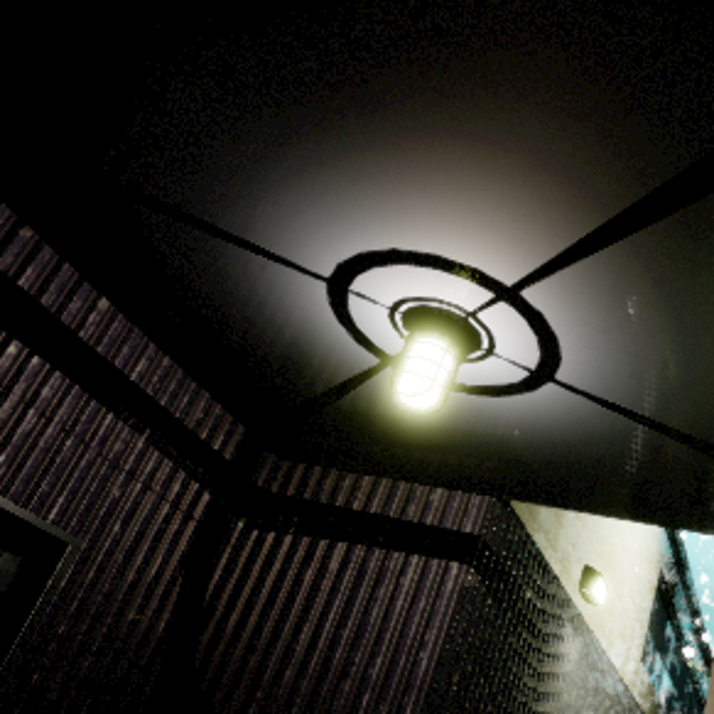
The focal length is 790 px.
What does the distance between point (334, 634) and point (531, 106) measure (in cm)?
423

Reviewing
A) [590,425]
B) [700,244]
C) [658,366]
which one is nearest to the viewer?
[700,244]

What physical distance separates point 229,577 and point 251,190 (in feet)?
12.3

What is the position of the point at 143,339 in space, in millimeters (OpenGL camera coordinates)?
(-1405, 108, -5505)

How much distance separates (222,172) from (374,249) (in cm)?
74

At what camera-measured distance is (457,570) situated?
216 inches

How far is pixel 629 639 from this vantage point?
1014 cm

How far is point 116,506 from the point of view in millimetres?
5414

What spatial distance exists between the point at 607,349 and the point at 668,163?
1.20m

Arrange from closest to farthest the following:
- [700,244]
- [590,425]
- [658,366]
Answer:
[700,244]
[658,366]
[590,425]

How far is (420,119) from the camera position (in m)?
2.81

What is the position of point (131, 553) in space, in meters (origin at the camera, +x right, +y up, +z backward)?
(-1.52, -1.35, -5.55)

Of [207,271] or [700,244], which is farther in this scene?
[207,271]

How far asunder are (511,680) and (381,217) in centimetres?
462

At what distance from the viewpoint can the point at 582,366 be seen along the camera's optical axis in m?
3.75

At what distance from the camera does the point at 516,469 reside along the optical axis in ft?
16.8

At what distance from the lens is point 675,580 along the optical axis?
12.9m

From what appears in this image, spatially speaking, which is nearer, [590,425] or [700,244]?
[700,244]

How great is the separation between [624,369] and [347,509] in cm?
313

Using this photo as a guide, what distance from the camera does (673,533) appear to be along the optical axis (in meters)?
11.7

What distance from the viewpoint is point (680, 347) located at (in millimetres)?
3318

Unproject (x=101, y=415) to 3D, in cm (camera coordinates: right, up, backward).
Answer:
(-161, -39, -527)
